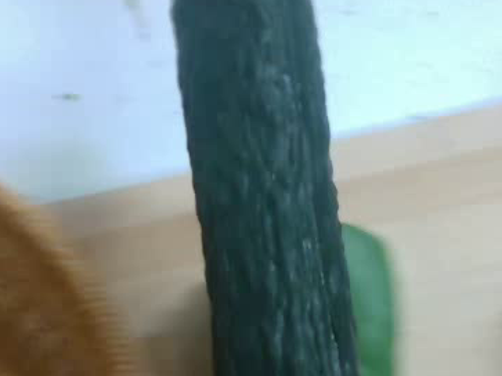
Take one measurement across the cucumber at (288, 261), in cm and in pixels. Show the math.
Real size ~ 2.7 cm
Edges: (206, 271), (344, 255)
Size in the image = sqrt((344 - 206)**2 + (271 - 255)**2) = 139 px
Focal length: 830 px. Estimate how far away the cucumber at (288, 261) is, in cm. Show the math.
Distance = focal length * real size / size in the image = 830 * 2.7 / 139 = 16.1 cm
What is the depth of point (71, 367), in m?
0.312
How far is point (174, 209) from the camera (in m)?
0.360
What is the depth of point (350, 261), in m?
0.285
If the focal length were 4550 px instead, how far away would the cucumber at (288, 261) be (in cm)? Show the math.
Distance = focal length * real size / size in the image = 4550 * 2.7 / 139 = 88.4 cm
